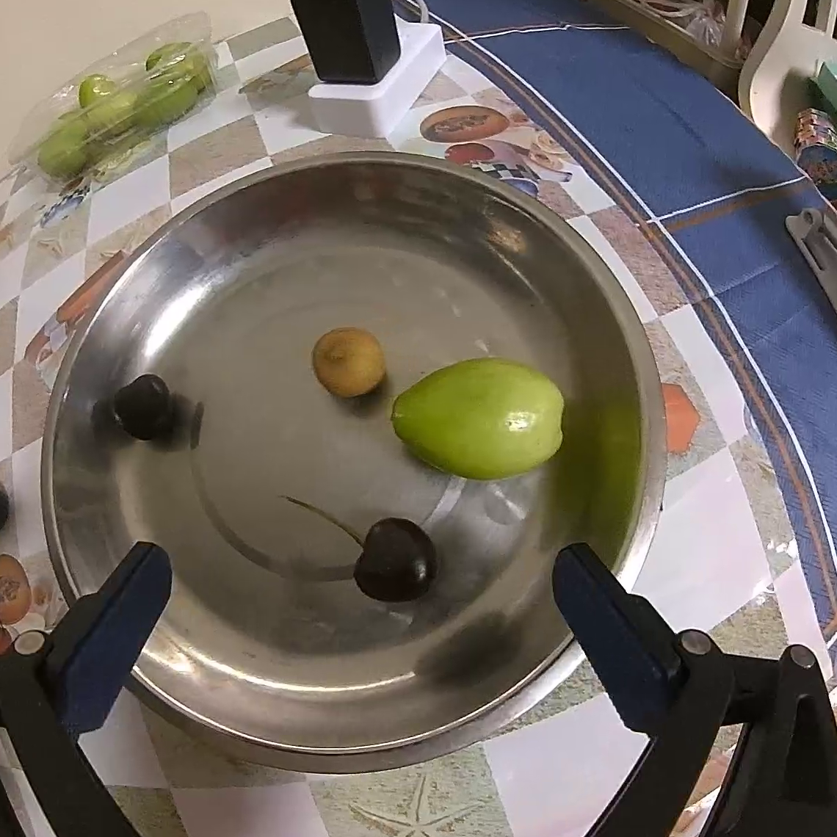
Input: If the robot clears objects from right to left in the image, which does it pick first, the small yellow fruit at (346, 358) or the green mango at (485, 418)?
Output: the green mango
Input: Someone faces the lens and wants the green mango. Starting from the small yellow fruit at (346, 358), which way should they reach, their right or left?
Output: left
